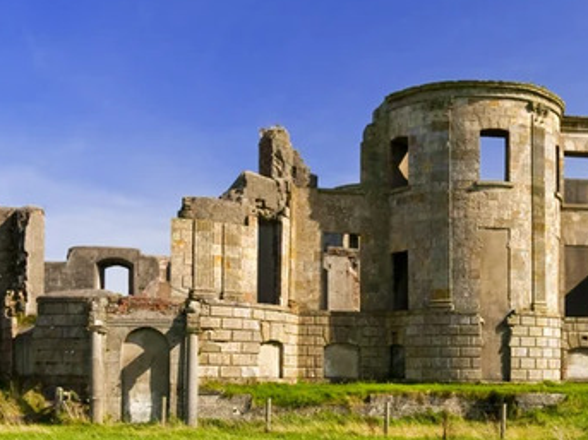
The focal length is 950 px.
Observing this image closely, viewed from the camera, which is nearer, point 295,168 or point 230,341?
point 230,341

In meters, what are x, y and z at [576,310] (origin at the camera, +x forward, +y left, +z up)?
(33.70, -10.12, -3.25)

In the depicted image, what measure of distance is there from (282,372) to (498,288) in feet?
22.3

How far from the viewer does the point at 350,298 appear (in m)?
36.6

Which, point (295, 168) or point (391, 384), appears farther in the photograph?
point (295, 168)

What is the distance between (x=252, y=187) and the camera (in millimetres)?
28534

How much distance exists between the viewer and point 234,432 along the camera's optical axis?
20.3 m

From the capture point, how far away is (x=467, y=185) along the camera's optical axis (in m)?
28.0

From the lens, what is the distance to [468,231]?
27843 millimetres

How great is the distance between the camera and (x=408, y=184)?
95.6 feet

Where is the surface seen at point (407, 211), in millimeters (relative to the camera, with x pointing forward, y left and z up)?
(28959, -3457, 260)

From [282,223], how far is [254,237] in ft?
4.72

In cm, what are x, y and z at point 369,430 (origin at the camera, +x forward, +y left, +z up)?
(2030, -163, -455)

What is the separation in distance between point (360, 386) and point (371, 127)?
29.5 ft

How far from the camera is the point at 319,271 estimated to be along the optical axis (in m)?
30.0

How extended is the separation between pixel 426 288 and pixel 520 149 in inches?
197

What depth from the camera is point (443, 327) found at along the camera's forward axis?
90.4 feet

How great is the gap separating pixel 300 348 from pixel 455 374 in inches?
189

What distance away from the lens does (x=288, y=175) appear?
30425 mm

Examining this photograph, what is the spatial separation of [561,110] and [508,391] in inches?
401
